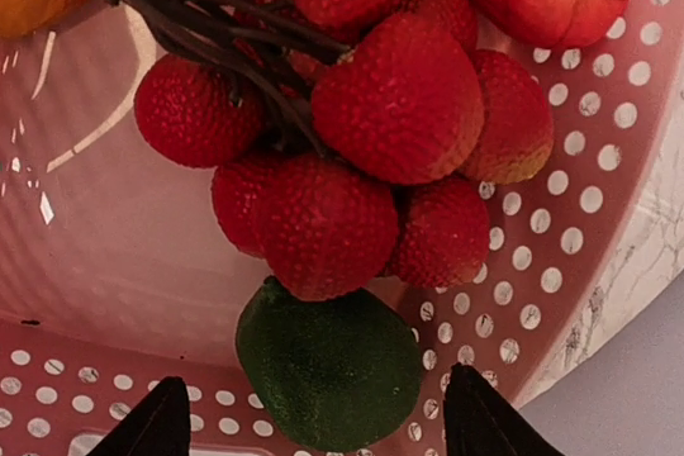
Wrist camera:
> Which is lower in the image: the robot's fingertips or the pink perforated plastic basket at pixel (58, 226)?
The robot's fingertips.
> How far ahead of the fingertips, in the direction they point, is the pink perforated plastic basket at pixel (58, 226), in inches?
2.5 in.
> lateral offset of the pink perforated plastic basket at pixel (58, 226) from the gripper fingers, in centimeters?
Left 9.5 cm.
